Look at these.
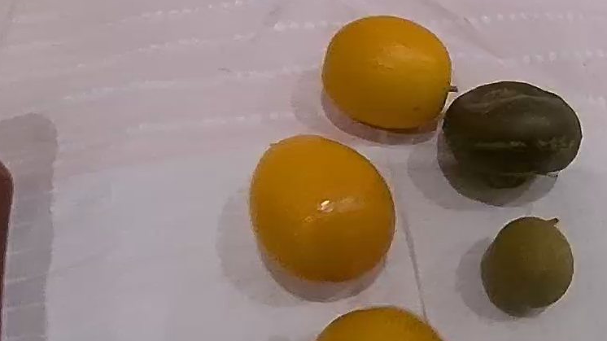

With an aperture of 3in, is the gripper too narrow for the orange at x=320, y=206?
No.
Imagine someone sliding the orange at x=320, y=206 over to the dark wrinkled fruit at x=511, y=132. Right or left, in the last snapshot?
right
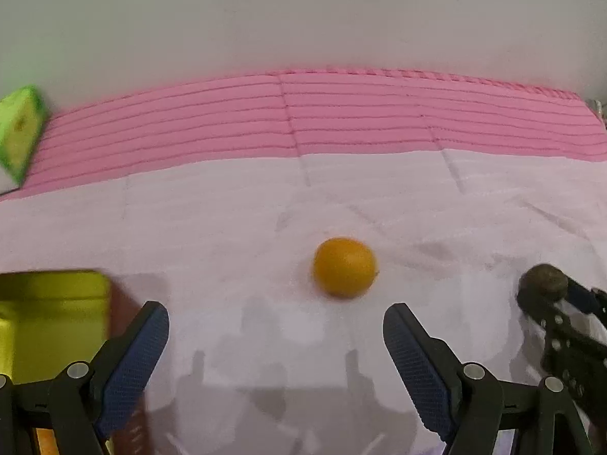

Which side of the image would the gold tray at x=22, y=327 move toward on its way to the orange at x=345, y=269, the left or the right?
right
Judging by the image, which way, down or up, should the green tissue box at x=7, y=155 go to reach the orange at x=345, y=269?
down
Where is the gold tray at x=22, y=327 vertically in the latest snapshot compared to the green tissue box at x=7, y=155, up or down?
down
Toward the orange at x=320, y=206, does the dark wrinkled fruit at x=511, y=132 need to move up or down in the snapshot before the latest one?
down
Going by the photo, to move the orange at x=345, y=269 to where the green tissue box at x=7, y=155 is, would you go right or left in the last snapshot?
left
